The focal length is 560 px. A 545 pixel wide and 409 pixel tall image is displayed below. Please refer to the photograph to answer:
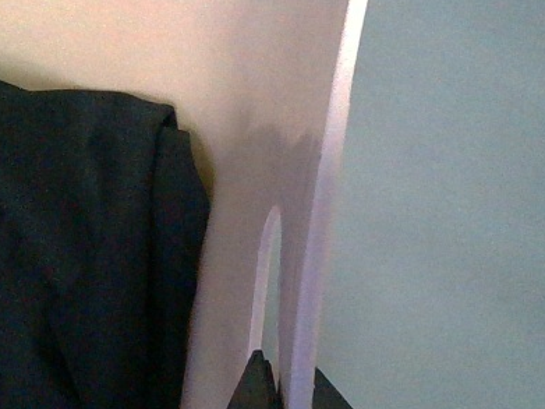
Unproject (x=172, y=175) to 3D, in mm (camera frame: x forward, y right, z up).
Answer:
(219, -40, 12)

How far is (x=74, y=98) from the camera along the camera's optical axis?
224mm

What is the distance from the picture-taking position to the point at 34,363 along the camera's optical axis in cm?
19.7

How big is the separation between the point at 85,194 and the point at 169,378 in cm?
7.8

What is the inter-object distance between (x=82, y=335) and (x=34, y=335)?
22 mm

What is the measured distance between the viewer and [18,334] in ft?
0.661

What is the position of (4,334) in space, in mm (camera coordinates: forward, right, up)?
(202, -103, -50)

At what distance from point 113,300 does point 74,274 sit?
0.020 m

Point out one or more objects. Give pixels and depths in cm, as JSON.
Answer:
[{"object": "hamper wall", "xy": [331, 151], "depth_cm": 7.9}]

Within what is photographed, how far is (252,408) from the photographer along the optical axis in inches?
3.09

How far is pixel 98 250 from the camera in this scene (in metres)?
0.205

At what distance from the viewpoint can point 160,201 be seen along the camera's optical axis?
21.6 cm

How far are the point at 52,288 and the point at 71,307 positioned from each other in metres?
0.012

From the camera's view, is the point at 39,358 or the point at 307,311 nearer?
the point at 307,311

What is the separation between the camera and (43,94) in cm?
22.4

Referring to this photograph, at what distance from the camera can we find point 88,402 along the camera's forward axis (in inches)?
7.50
